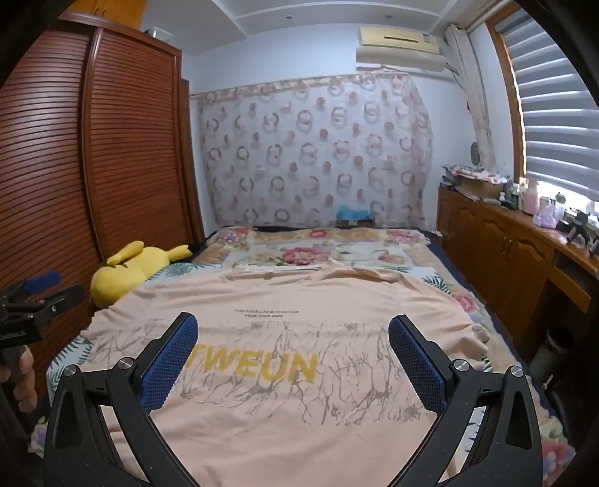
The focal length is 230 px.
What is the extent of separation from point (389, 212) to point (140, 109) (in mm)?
2128

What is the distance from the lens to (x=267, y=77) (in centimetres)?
178.0

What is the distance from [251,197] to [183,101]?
1.200 m

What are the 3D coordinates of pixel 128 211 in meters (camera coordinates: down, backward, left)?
(-0.177, -0.889, 0.791)

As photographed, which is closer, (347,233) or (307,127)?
(347,233)

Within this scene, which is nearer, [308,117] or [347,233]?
[347,233]

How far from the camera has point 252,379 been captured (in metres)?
0.237

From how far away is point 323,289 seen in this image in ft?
1.353

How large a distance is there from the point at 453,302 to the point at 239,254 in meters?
1.156

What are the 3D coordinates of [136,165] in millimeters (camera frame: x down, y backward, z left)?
(-416, -909, 792)

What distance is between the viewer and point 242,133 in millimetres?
2029

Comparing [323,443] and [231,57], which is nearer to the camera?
[323,443]

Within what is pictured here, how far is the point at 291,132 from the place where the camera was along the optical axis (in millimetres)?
1967

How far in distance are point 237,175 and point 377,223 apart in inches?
57.12

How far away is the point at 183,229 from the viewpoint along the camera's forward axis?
1350 millimetres

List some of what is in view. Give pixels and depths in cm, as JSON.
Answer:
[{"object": "slatted wardrobe", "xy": [112, 150], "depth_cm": 73.5}]

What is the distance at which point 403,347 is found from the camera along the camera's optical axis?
84mm

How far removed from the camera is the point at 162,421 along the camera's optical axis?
0.167 meters
